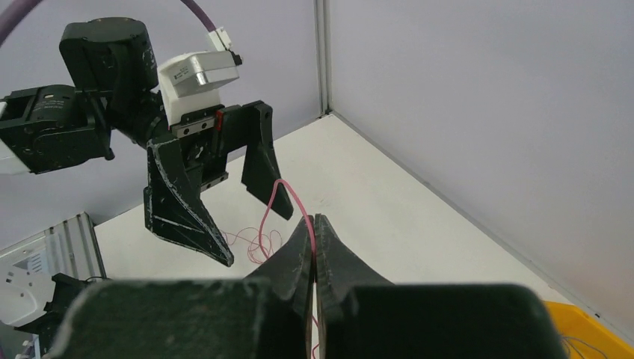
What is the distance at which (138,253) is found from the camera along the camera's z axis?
0.697 m

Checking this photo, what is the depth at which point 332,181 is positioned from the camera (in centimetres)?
81.0

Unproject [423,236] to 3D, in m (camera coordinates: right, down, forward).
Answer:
(0.226, 0.116, 0.690)

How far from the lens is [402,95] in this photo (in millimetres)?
737

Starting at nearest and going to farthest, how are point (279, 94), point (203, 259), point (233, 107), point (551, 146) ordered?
point (233, 107)
point (551, 146)
point (203, 259)
point (279, 94)

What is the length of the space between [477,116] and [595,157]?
0.192 metres

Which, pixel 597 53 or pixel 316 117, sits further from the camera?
pixel 316 117

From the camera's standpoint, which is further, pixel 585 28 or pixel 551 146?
pixel 551 146

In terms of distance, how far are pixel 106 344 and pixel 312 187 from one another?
30.35 inches

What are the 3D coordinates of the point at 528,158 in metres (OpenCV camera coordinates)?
(0.365, -0.042, 0.555)

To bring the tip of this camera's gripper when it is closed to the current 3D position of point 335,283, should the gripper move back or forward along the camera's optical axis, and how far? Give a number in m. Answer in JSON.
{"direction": "back", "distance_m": 0.079}

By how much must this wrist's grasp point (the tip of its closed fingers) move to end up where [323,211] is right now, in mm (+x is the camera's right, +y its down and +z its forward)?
(14, 49, 599)

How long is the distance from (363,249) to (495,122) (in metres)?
0.348

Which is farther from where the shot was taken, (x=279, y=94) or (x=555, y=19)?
(x=279, y=94)

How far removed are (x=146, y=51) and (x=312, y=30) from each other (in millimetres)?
644

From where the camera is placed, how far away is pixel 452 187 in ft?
2.430

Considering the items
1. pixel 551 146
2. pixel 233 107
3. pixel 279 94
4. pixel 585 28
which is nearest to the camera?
pixel 233 107

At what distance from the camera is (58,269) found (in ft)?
2.238

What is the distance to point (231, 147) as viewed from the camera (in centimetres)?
33.7

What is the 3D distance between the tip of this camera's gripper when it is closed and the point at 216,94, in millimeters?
202

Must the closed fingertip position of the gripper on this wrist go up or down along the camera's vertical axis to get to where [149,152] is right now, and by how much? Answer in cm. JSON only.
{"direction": "up", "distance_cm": 4.1}

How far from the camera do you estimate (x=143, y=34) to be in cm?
28.6

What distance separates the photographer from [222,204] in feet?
2.551

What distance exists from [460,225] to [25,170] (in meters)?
0.722

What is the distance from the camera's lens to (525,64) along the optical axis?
48.6 centimetres

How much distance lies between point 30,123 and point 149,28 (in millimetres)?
443

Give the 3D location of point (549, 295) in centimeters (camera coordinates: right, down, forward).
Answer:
(43.0, 20.9, 59.2)
